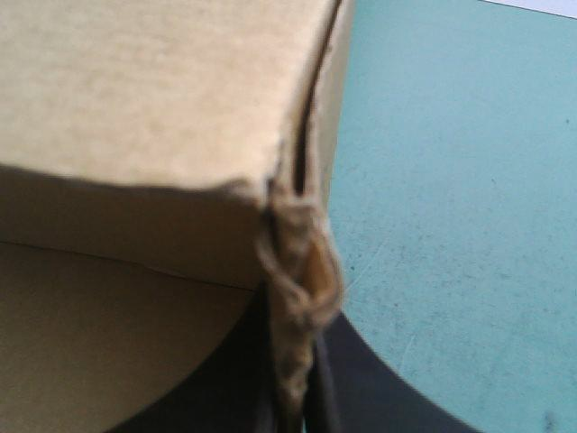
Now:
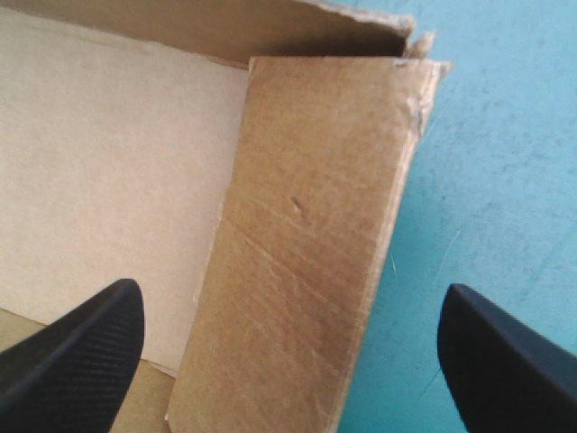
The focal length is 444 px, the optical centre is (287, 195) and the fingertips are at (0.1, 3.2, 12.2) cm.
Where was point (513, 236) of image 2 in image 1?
[461, 343]
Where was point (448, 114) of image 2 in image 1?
[392, 240]
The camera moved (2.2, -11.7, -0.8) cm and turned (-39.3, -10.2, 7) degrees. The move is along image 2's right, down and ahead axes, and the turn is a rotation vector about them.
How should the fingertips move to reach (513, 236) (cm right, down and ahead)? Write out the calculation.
Same point in image 1: (461, 343)
Lens distortion: small
Without the rotation = (461, 343) rotated by (39.3, 10.2, -7) degrees = (569, -7)
Parallax in y = -7 - 236 = -243 px
Pixels from centre = -7 - 195 = -202 px
Depth = (focal length × move down - pixels from centre × move ahead) / parallax = (444 × (-11.7) - (-202) × (-0.8)) / (-243) = (-5194.8 - 161.6) / (-243) = -5356.4 / (-243) = 22.0 cm
Right of the camera = (x - centre x) × depth / focal length = (513 - 287) × 22.0 / 444 = 11.2 cm
Down from the camera = (y - centre y) × depth / focal length = (236 - 195) × 22.0 / 444 = 2.0 cm
From the fingertips = (right, down, depth) - fingertips = (11.2, 2.0, 22.0) - (0.1, 3.2, 12.2) = (11.1, -1.2, 9.8) cm
If I closed now, would that point be between the fingertips? no
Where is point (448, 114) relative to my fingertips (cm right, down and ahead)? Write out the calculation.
Same point in image 1: (392, 240)
Lens distortion: small
Without the rotation = (392, 240) rotated by (39.3, 10.2, -7) degrees = (500, -134)
Parallax in y = -134 - 114 = -248 px
Pixels from centre = -134 - 195 = -329 px
Depth = (focal length × move down - pixels from centre × move ahead) / parallax = (444 × (-11.7) - (-329) × (-0.8)) / (-248) = (-5194.8 - 263.2) / (-248) = -5458 / (-248) = 22.0 cm
Right of the camera = (x - centre x) × depth / focal length = (448 - 287) × 22.0 / 444 = 8.0 cm
Down from the camera = (y - centre y) × depth / focal length = (114 - 195) × 22.0 / 444 = -4.0 cm
From the fingertips = (right, down, depth) - fingertips = (8.0, -4.0, 22.0) - (0.1, 3.2, 12.2) = (7.9, -7.2, 9.8) cm
If I closed now, would that point be between the fingertips? no
